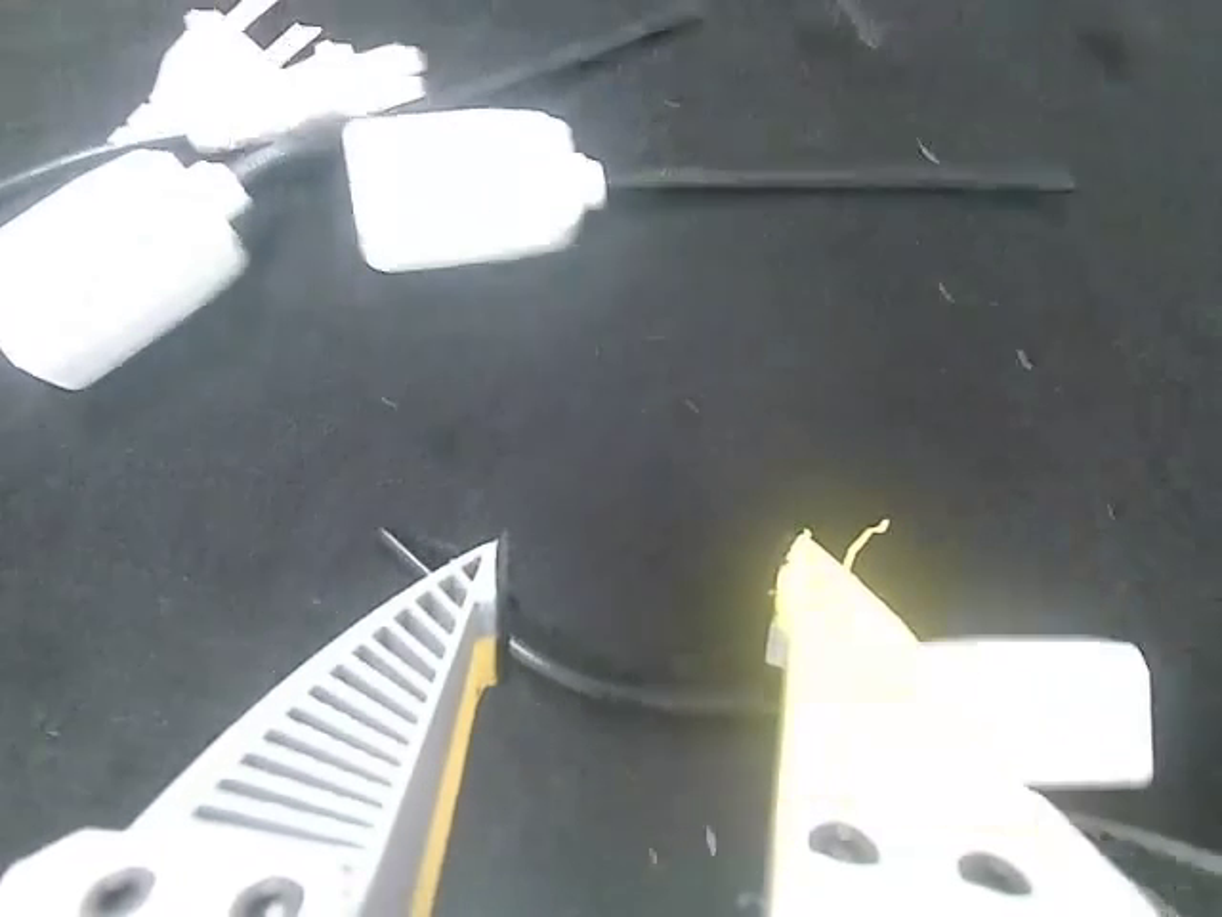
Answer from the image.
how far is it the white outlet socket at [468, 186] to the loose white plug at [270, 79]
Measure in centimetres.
It's about 5.4 cm.

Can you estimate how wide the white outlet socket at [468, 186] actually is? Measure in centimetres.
Roughly 3.6 cm.

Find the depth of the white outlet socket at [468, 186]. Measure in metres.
Close to 0.203 m.

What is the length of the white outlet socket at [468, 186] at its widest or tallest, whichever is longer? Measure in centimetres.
around 6.2 cm

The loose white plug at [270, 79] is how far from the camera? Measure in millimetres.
It's 207 mm away.

